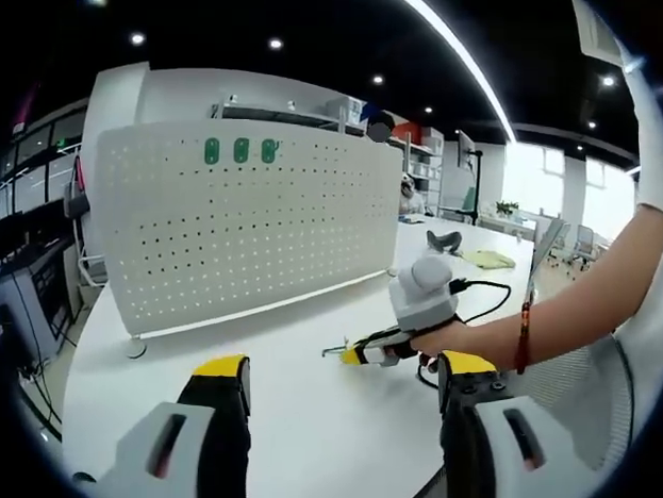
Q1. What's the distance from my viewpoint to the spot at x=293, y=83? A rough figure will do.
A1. 2.6 m

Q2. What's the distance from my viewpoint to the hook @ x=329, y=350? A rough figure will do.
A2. 0.3 m

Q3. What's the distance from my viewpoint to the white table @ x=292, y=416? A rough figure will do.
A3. 0.2 m

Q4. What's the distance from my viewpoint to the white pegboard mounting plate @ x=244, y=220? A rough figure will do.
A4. 0.4 m

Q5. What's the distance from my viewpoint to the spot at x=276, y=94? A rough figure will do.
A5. 2.5 m

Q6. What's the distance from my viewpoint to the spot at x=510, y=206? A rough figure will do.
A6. 2.9 m

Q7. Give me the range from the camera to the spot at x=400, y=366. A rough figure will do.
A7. 0.3 m

